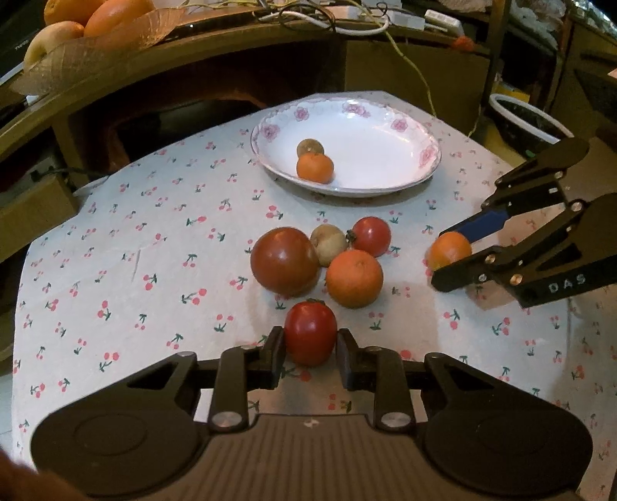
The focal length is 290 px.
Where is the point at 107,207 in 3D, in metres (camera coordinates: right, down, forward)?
(-0.216, -0.063, 0.245)

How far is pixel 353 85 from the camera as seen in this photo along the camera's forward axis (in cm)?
39.1

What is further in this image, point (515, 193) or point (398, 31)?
point (398, 31)

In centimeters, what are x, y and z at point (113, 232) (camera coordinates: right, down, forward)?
(-18.5, -3.3, 22.3)

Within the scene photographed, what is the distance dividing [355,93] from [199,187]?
294mm

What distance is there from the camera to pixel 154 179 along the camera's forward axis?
26.8cm

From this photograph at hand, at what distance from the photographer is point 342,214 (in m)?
0.227

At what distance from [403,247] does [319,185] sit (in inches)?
3.07

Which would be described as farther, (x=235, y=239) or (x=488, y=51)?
(x=488, y=51)

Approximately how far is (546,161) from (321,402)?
0.719ft

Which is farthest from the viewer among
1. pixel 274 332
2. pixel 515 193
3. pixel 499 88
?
pixel 499 88

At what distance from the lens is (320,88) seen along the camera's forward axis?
1.416ft

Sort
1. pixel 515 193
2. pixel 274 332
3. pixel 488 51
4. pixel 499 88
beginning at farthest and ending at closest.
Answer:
pixel 499 88 → pixel 488 51 → pixel 515 193 → pixel 274 332

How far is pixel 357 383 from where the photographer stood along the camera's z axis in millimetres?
98

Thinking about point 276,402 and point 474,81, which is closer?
point 276,402

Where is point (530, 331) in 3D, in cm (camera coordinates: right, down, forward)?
(16.2, 4.8, 16.2)

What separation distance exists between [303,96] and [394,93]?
169 mm

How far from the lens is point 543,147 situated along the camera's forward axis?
421 millimetres

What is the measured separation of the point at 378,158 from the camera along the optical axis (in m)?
0.268

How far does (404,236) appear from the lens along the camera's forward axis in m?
0.217

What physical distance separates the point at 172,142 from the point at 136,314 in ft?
1.019

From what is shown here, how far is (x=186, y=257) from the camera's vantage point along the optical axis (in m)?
0.204

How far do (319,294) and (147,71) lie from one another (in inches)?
11.43
